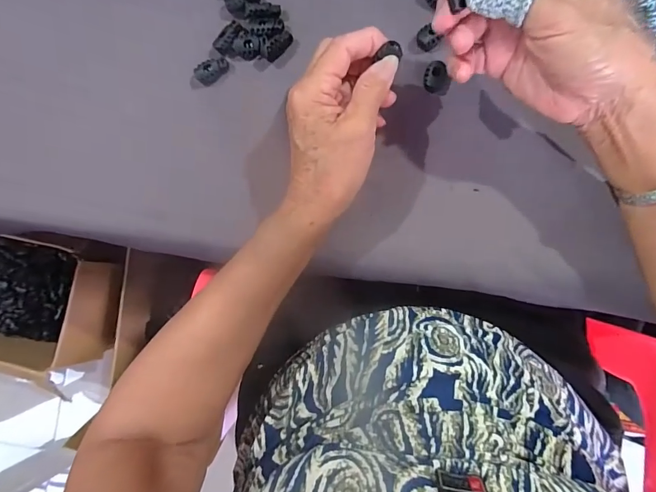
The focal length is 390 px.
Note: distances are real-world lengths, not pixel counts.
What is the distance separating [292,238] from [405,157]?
0.12m

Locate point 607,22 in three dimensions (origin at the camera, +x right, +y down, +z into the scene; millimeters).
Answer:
(147, -118, 202)

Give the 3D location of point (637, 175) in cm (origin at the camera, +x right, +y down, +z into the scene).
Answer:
(19.4, -4.4, 24.0)

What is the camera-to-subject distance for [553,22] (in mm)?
209

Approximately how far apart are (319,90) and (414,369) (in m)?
0.21

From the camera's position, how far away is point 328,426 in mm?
280

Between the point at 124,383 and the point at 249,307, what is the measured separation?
0.11m

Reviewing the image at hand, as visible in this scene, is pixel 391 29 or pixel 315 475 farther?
pixel 391 29

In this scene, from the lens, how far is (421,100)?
0.32 meters

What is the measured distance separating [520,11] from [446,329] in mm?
228

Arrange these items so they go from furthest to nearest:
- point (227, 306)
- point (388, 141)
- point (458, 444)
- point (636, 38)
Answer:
point (388, 141) > point (227, 306) > point (458, 444) > point (636, 38)

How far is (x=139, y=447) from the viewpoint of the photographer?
10.51 inches

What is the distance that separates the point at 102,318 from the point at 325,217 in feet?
2.07

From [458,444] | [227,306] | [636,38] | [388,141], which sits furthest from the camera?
[388,141]

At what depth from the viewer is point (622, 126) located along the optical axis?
0.23 metres

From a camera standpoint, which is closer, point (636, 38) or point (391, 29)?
point (636, 38)

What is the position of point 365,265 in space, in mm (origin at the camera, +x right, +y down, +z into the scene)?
(30, 16, 312)

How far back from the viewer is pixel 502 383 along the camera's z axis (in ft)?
0.93

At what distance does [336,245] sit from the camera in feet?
1.01

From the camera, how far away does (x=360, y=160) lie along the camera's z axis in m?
0.26

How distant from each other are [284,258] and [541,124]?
22.3cm

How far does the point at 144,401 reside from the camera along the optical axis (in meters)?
0.28

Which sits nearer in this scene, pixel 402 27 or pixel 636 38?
pixel 636 38
